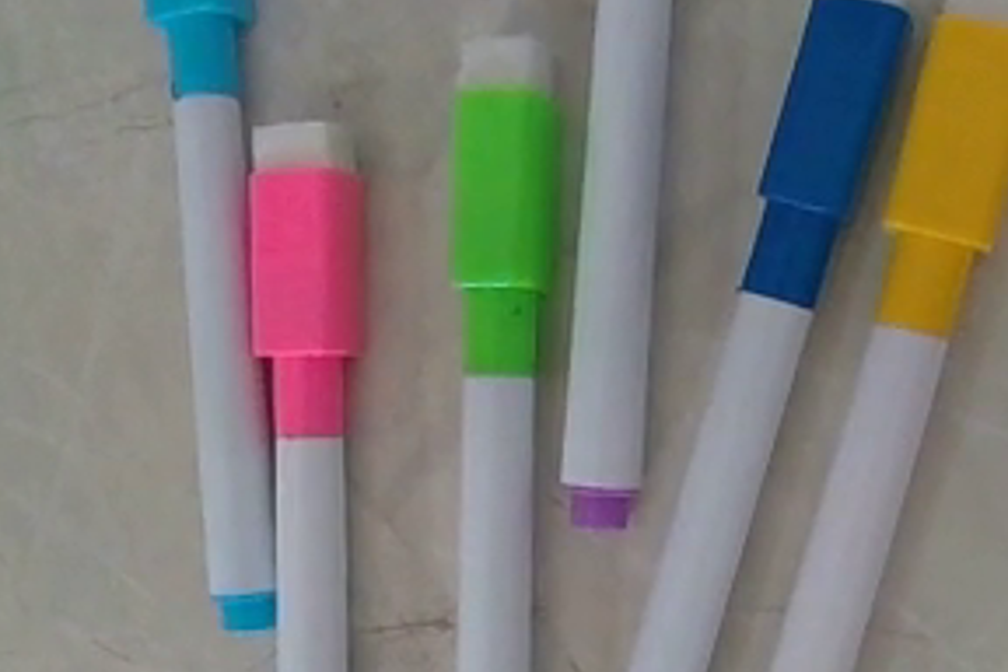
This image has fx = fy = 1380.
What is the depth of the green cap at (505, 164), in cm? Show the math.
True size ≈ 4.1 cm
Edge pixels: (505, 40), (505, 376)
Apparent size = 376 − 40 = 336 px
Distance = focal length × true size ÷ apparent size = 1380 × 4.1 ÷ 336 = 16.8 cm
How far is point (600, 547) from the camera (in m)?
0.18
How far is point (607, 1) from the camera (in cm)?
16.7
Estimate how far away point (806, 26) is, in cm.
15.7
